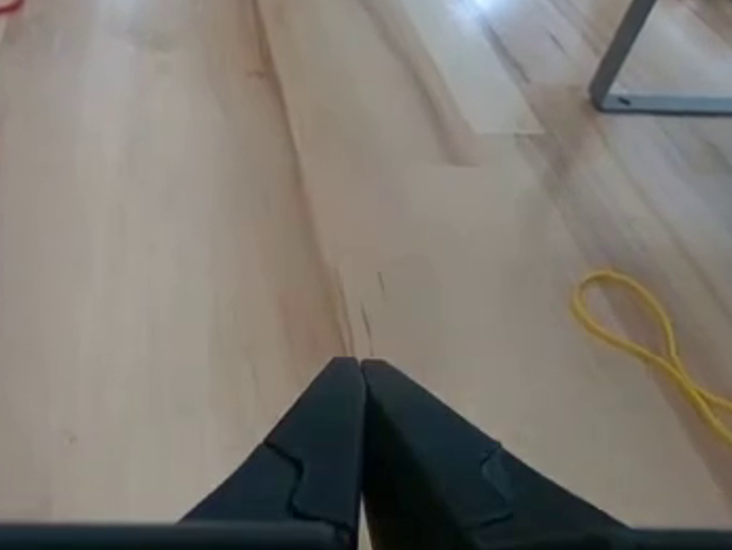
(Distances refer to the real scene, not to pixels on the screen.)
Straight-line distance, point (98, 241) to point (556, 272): 18 centimeters.
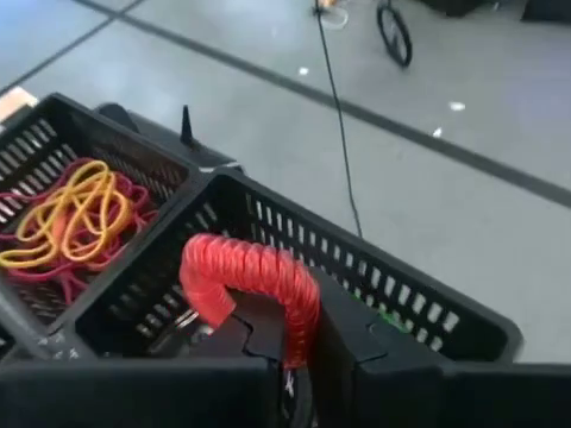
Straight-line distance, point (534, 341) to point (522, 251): 28 centimeters.
